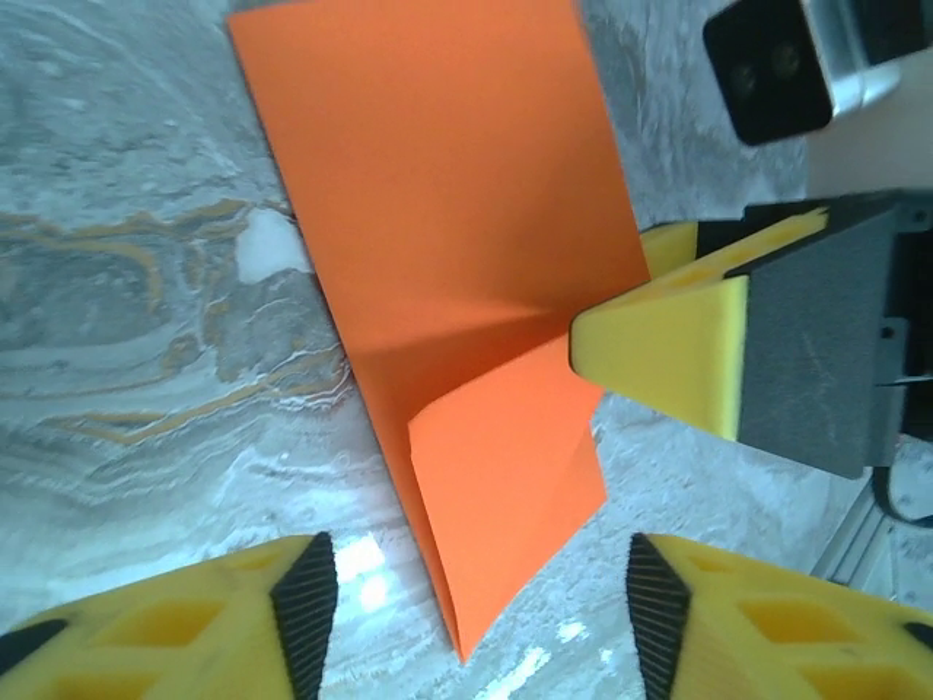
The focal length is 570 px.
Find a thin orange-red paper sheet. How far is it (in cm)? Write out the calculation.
Pixel: (439, 130)
Edges: (341, 339), (636, 236)
Span in pixels = sqrt((636 - 341)**2 + (339 - 236)**2) = 312 px
Real span ~ 8.9 cm
Depth = focal length * real span / span in pixels = 570 * 8.9 / 312 = 16.3 cm
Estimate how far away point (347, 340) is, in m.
0.153
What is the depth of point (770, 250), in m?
0.123
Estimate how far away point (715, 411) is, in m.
0.119
